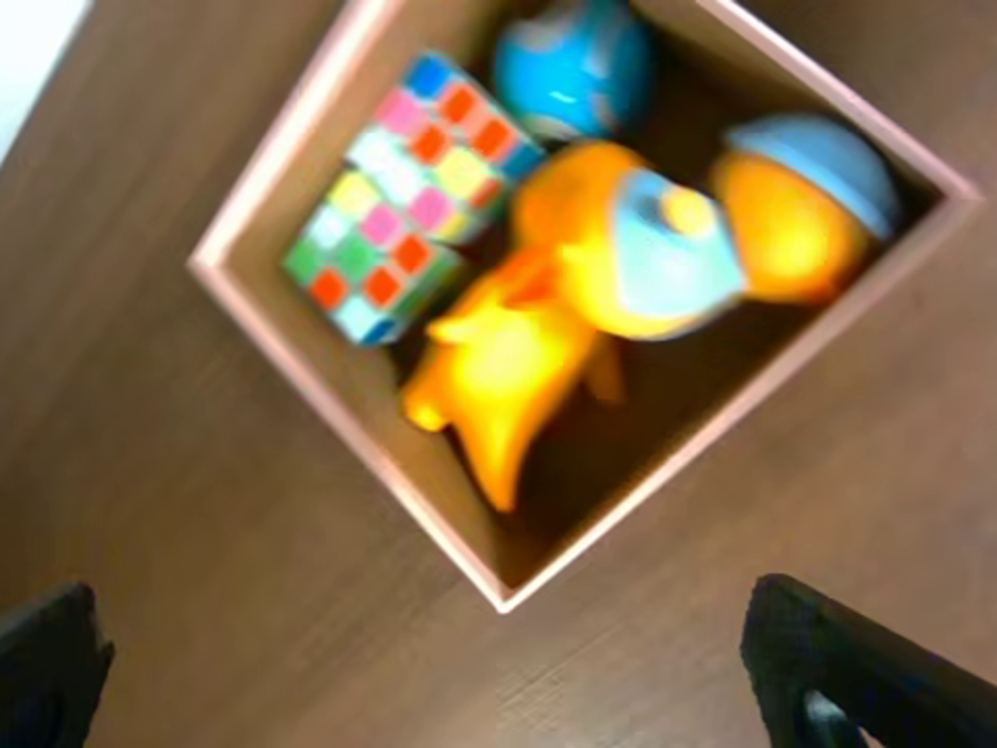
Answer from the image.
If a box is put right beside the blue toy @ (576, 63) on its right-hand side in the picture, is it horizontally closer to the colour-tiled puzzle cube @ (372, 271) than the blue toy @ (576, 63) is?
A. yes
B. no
B.
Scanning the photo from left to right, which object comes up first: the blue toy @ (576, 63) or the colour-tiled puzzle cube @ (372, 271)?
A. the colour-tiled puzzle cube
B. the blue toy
A.
